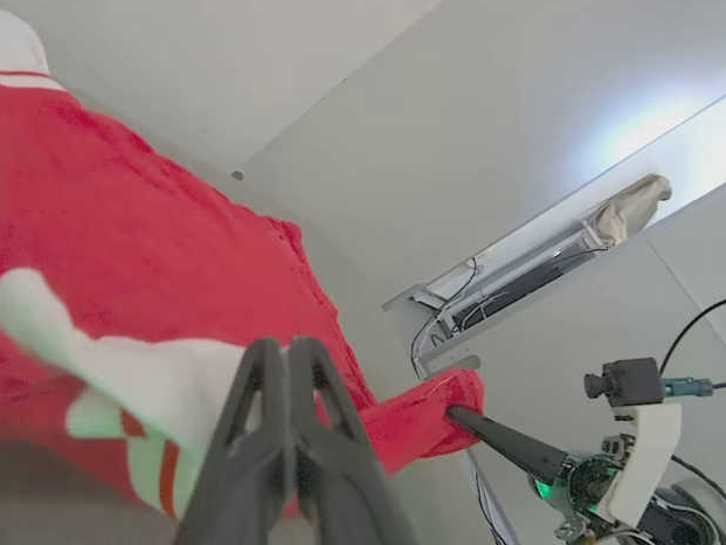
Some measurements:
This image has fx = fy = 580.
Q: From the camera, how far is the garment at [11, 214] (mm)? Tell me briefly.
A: From the viewpoint of this photo, the garment at [11, 214] is 266 millimetres away.
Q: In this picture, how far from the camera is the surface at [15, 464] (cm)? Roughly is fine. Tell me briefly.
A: From where the picture was taken, the surface at [15, 464] is about 20 centimetres away.
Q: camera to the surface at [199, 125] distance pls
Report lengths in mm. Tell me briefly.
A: From the lens, the surface at [199, 125] is about 718 millimetres away.
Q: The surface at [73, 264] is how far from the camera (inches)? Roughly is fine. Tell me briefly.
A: The camera is separated from the surface at [73, 264] by 11 inches.
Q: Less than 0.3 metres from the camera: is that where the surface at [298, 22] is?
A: nope
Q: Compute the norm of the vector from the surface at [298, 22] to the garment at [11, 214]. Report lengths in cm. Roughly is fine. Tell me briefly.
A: Between the surface at [298, 22] and the garment at [11, 214], the distance is 49 centimetres.
